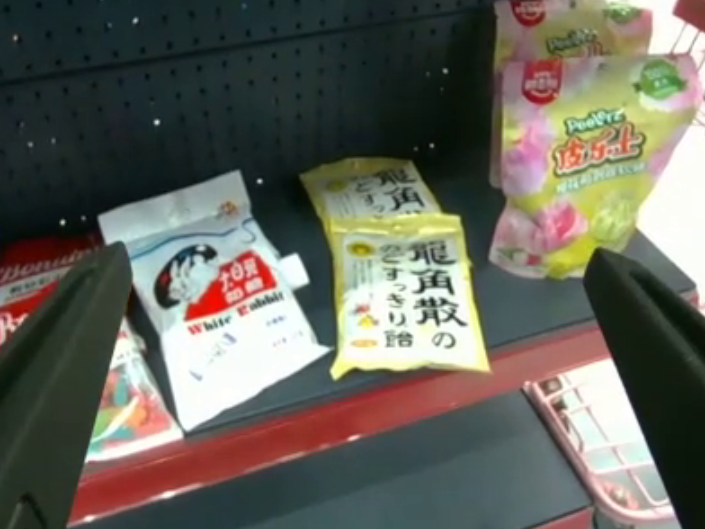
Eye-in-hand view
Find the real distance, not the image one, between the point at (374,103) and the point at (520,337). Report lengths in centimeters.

approx. 29.7 centimeters

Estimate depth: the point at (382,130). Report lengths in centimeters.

approx. 68.2 centimeters

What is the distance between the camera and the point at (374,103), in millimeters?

approx. 656 millimeters

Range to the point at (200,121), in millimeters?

approx. 593 millimeters

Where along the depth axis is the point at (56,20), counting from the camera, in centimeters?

approx. 48.7 centimeters

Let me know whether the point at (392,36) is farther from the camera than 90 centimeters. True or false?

false

